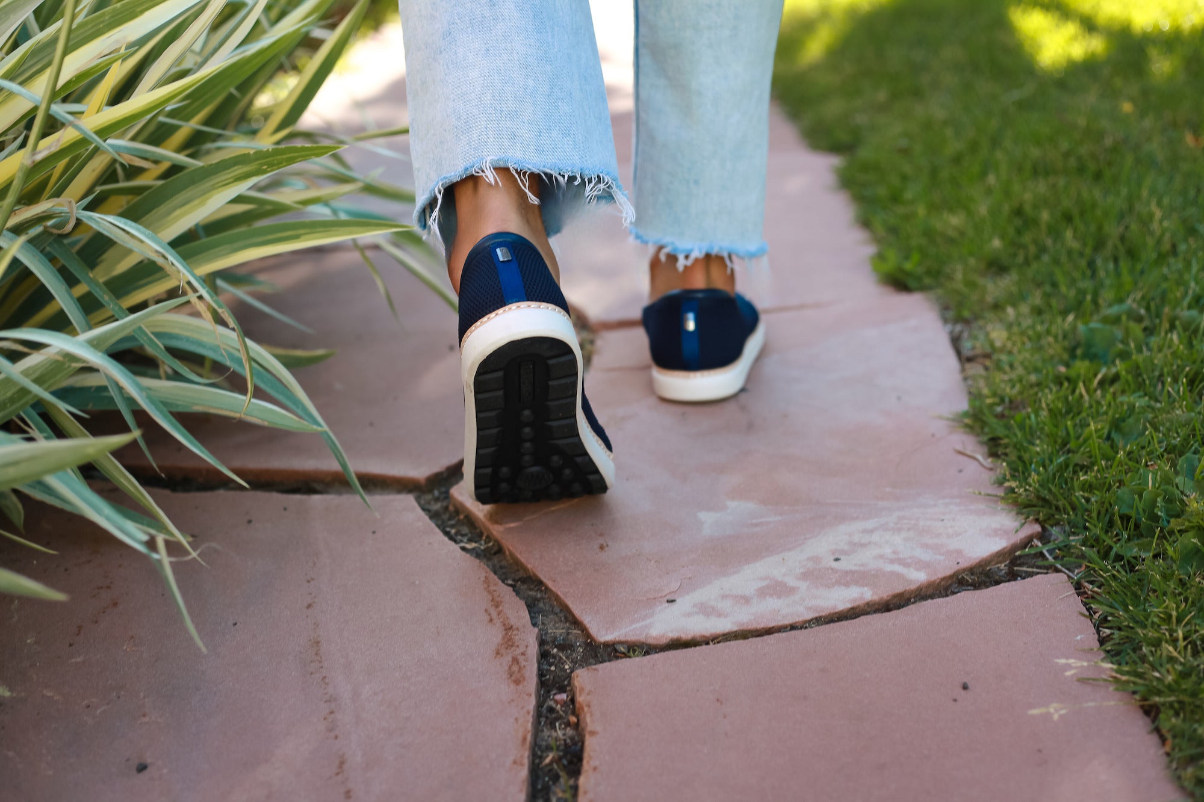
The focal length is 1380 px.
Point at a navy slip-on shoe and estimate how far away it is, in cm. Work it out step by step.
Pixel: (522, 383)
Edge pixels: (493, 234), (546, 499)
Size in the image = sqrt((546 - 493)^2 + (499 - 234)^2) = 270 px
True size ≈ 17.9 cm
Distance = focal length * true size / size in the image = 1380 * 17.9 / 270 = 91.5 cm
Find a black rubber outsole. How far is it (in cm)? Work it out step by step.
Pixel: (530, 425)
Edge pixels: (522, 340), (537, 500)
Size in the image = sqrt((537 - 522)^2 + (500 - 340)^2) = 161 px
True size ≈ 10.9 cm
Distance = focal length * true size / size in the image = 1380 * 10.9 / 161 = 93.4 cm
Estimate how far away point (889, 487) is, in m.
1.052
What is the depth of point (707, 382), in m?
1.185
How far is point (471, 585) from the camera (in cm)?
96.4
